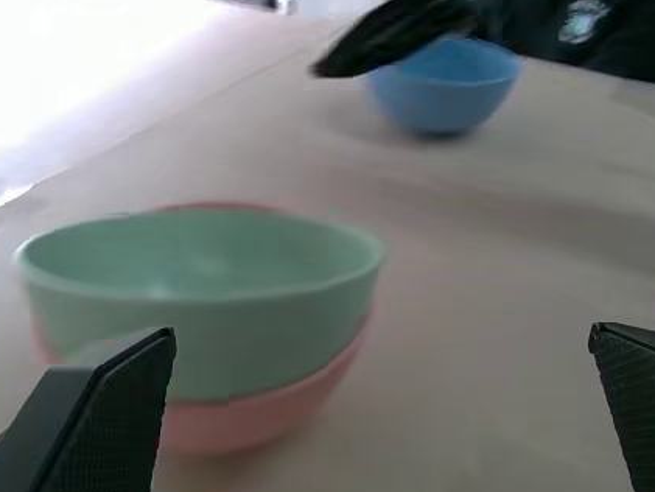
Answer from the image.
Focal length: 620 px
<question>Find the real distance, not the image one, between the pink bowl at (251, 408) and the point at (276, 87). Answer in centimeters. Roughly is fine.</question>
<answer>41</answer>
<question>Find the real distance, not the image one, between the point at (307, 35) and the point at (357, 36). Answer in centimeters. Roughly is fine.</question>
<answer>44</answer>
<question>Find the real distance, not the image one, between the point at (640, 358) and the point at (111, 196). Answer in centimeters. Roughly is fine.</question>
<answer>35</answer>
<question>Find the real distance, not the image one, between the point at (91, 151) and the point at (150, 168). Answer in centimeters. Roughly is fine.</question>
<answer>5</answer>
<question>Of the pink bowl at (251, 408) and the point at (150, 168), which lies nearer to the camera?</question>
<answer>pink bowl at (251, 408)</answer>
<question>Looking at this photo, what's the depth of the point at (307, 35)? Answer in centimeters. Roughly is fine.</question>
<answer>71</answer>
